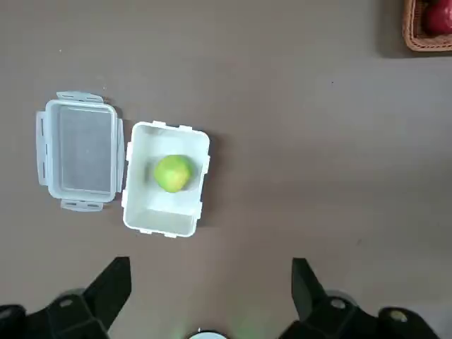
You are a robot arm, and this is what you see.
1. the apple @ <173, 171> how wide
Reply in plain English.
Probably around 8.5 cm.
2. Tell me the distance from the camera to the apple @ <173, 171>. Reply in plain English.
It's 57.7 cm away.
